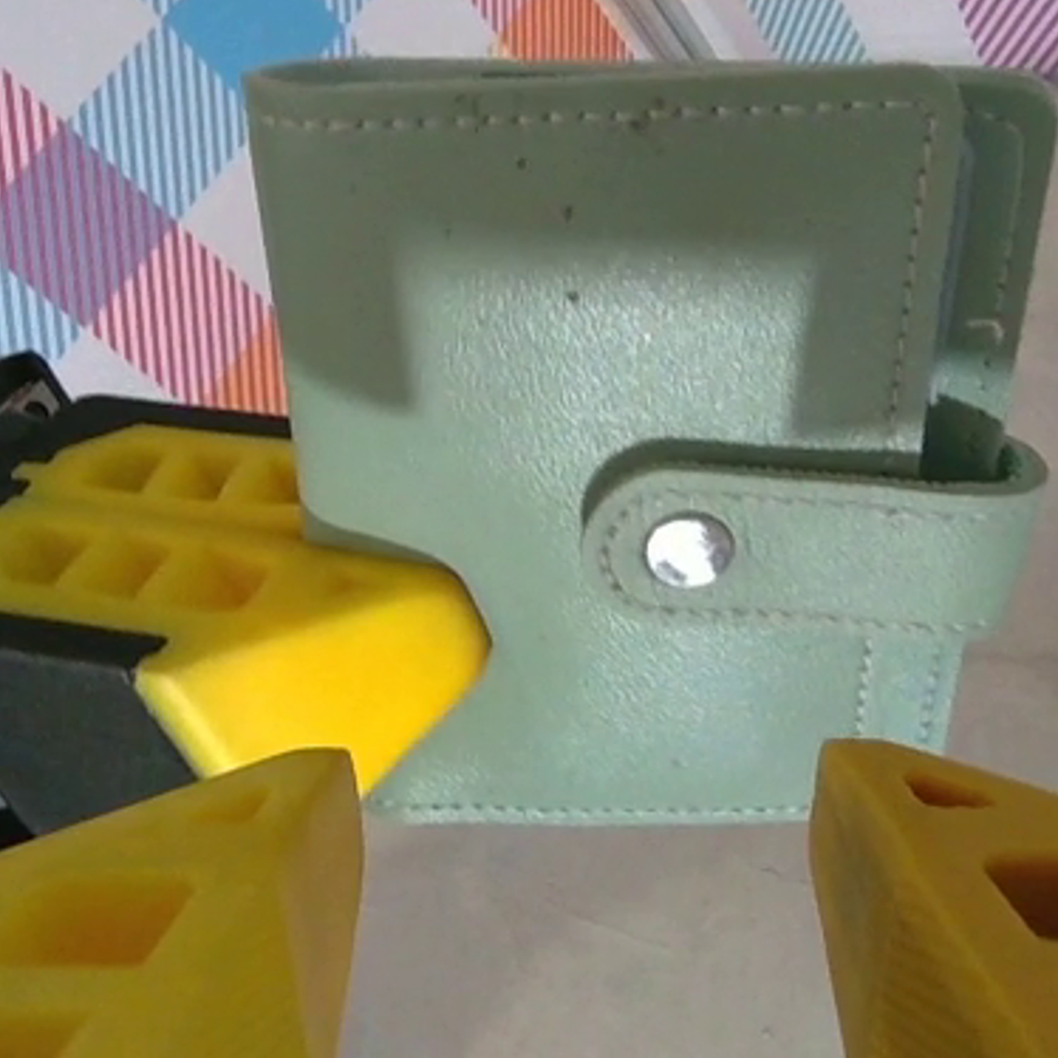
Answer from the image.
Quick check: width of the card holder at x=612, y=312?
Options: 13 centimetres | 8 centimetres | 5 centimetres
8 centimetres
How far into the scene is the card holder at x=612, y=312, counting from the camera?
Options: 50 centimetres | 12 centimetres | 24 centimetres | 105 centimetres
12 centimetres
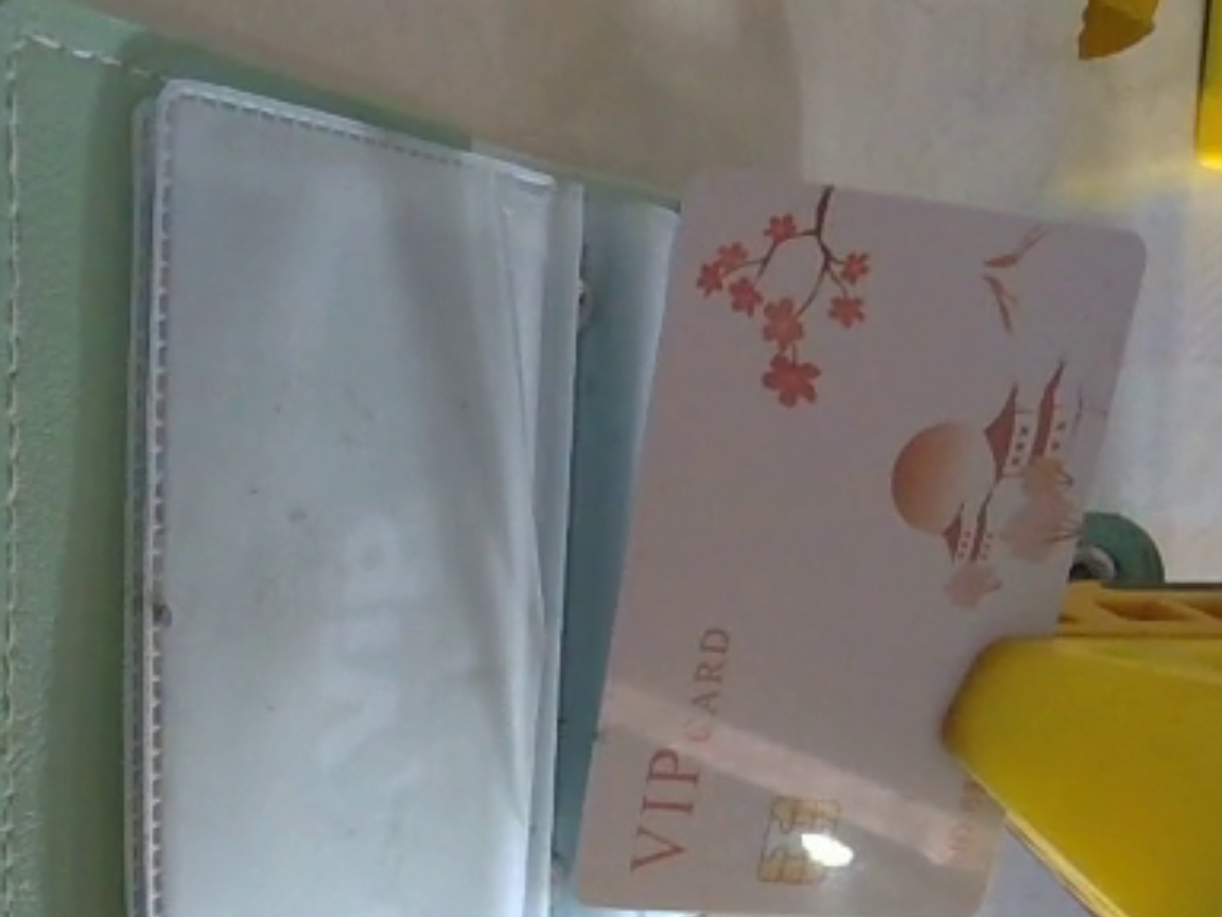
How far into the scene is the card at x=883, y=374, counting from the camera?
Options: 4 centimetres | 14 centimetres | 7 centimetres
14 centimetres
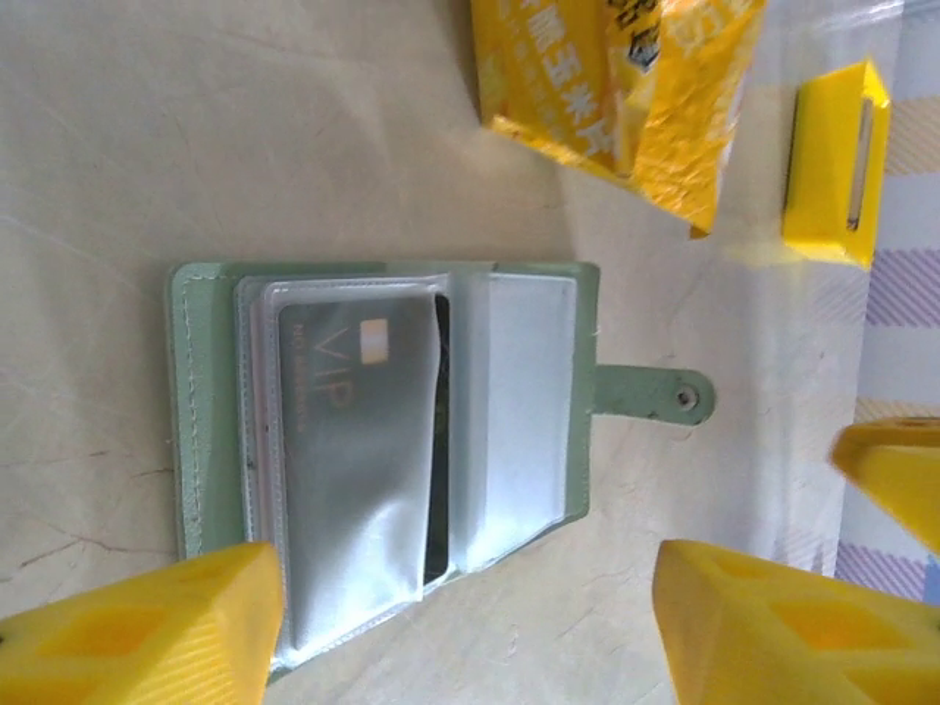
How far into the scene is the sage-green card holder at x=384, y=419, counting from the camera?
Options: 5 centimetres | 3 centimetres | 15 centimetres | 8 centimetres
15 centimetres
